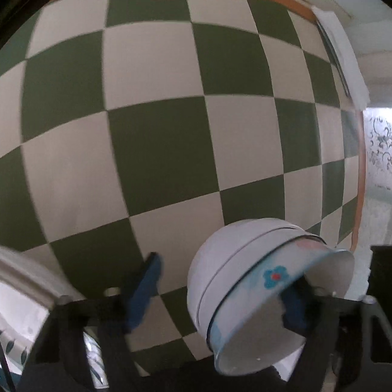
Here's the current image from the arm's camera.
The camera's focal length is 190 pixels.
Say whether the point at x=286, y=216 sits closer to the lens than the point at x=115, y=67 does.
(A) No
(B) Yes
A
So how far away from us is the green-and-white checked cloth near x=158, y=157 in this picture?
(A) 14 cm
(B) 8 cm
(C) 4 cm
A
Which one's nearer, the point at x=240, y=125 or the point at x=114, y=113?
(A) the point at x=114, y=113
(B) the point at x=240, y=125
A
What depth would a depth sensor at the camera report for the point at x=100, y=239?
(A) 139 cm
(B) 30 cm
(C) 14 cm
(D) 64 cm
C
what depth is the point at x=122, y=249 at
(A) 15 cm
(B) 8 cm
A
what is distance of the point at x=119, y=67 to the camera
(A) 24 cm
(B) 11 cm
B
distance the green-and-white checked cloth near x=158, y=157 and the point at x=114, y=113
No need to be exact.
5 cm
